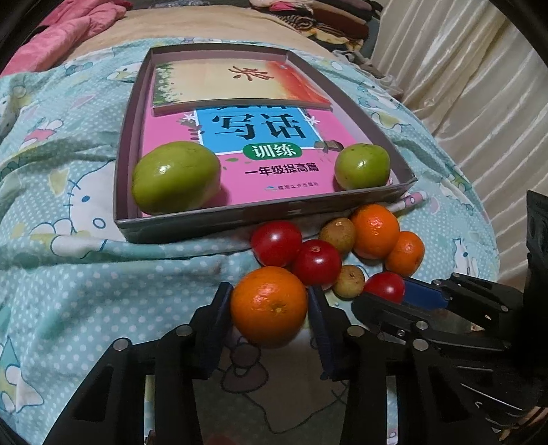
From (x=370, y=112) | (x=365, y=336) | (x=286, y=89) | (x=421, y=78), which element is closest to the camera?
(x=365, y=336)

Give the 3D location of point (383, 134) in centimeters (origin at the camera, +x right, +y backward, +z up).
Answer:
(11.1, -19.3, 9.1)

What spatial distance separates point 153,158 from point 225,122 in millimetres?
103

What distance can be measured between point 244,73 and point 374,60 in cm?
170.9

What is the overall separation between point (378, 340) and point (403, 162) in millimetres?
171

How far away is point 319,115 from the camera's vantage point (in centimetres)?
22.9

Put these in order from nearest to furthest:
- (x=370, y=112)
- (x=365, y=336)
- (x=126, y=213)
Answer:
(x=365, y=336)
(x=126, y=213)
(x=370, y=112)

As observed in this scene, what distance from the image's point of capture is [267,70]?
251 millimetres

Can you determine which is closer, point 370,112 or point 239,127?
point 239,127

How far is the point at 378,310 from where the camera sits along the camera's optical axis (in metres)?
0.12

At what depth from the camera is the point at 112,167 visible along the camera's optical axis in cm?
12.7

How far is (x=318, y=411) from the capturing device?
8.8 centimetres

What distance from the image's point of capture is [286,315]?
9.5 centimetres

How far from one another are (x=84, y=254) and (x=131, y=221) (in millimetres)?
35

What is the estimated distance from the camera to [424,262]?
16.5cm

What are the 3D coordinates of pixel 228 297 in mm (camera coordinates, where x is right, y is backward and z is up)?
(-22, -101, -36)

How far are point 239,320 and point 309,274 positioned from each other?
0.150 feet

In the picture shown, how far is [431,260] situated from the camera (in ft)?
0.55

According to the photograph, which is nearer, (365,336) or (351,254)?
(365,336)

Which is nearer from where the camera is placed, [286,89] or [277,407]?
[277,407]

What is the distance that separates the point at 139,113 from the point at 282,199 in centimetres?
15.8

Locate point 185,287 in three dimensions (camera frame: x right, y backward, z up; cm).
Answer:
(-4.4, -9.9, -3.2)

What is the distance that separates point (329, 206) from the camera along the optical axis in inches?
5.34
